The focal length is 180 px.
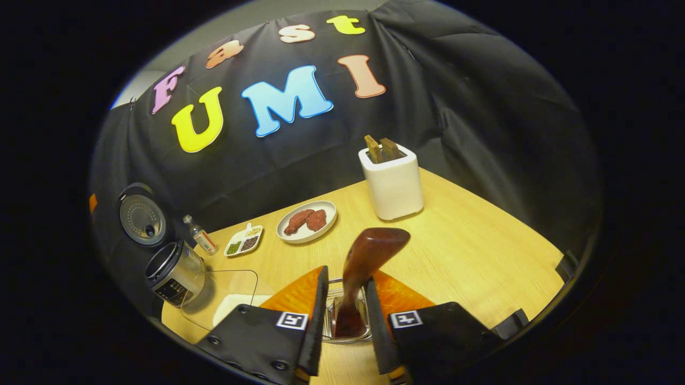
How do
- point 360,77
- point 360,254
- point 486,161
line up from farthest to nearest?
point 360,77, point 486,161, point 360,254

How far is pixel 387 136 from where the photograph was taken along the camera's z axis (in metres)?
0.804

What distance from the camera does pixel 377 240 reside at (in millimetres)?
84

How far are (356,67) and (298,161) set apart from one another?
2.076 feet

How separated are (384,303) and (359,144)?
31.20 inches

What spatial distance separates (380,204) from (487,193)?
0.602 metres

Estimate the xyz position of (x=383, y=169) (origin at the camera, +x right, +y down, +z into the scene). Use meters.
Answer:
(0.081, -0.061, 0.341)

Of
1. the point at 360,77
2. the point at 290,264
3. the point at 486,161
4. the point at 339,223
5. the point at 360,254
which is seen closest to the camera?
the point at 360,254

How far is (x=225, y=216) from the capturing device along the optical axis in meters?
0.737

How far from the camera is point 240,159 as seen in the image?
67.1 cm

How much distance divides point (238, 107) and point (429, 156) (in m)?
1.017

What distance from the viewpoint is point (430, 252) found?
28.4 centimetres

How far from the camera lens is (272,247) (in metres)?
0.469

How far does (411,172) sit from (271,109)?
0.682m

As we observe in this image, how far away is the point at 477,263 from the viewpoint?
0.683ft

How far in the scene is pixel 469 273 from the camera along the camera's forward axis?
0.200 metres

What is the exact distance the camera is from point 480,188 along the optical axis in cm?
61.1

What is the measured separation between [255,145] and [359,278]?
77.6cm

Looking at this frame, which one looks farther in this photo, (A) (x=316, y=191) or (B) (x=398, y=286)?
(A) (x=316, y=191)

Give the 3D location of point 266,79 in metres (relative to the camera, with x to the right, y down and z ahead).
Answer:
(-0.370, -0.626, 0.560)

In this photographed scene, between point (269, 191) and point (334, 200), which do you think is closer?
point (334, 200)

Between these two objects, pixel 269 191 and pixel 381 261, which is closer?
pixel 381 261

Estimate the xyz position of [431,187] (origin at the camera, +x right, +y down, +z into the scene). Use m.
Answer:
(0.275, -0.028, 0.491)
